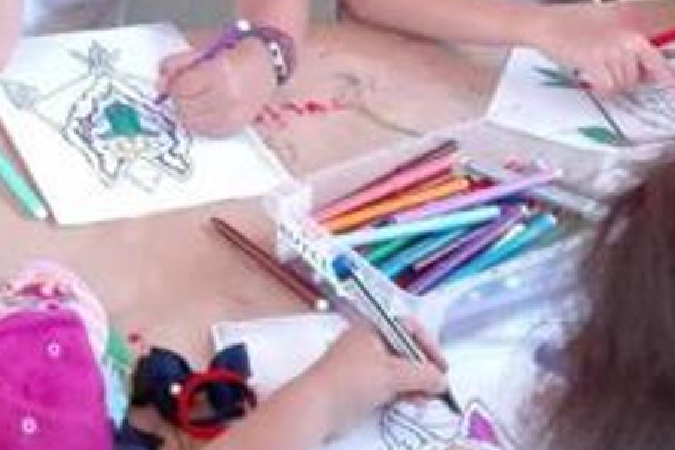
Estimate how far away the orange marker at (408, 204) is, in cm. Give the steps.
Opposite edges: (331, 230), (472, 186)
Real size across the view ≈ 10.1 cm
Size in the image = sqrt((472 - 331)^2 + (230 - 186)^2) = 148 px
Focal length ≈ 1700 px
Depth = focal length * real size / size in the image = 1700 * 10.1 / 148 = 116.0 cm
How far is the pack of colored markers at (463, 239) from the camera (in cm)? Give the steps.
Opposite edges: (271, 207), (603, 207)
Real size across the view ≈ 22.3 cm
Size in the image = 603 - 271 = 332 px
Depth = focal length * real size / size in the image = 1700 * 22.3 / 332 = 114.2 cm
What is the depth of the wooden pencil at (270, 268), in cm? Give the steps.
Opposite edges: (211, 218), (327, 305)
Real size across the view ≈ 9.5 cm
Size in the image = sqrt((327 - 211)^2 + (305 - 218)^2) = 145 px
Depth = focal length * real size / size in the image = 1700 * 9.5 / 145 = 111.4 cm
